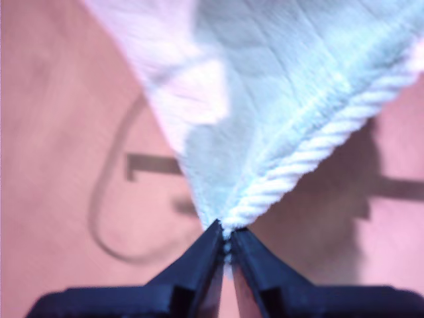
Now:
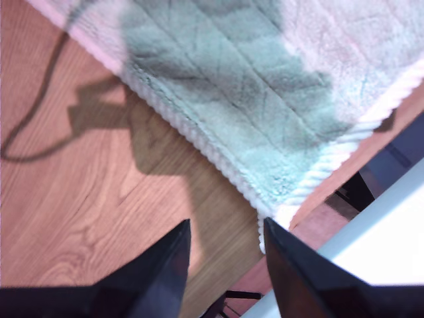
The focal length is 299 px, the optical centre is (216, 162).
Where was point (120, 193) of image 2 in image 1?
hidden
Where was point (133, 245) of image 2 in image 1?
out of view
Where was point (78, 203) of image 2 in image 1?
hidden
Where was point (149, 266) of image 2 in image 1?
on the gripper
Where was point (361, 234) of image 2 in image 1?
out of view
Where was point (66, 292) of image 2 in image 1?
on the gripper
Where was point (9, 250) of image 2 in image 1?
out of view
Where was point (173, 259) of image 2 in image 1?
on the gripper
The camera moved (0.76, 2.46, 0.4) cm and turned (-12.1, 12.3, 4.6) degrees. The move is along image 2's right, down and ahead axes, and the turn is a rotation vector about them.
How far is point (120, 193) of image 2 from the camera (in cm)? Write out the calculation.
Same point in image 1: hidden, so can't triangulate
Depth by eye ≈ 20.2 cm
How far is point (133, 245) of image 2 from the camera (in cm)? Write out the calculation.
Same point in image 1: out of view, so can't triangulate
Depth by eye ≈ 21.7 cm
